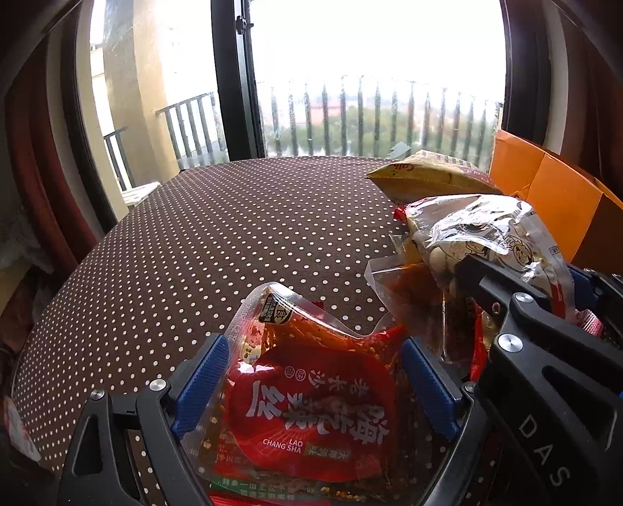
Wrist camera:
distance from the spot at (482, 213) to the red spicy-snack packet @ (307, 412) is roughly 12.7 cm
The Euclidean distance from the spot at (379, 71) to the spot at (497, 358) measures 176.7 cm.
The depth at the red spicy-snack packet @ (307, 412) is 8.7 cm.
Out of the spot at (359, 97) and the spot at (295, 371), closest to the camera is the spot at (295, 371).
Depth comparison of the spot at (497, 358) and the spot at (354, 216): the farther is the spot at (354, 216).
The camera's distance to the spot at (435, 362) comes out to 7.8 cm.
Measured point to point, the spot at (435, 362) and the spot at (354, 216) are 19.9 cm apart.
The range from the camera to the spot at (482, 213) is 10.0 cm.
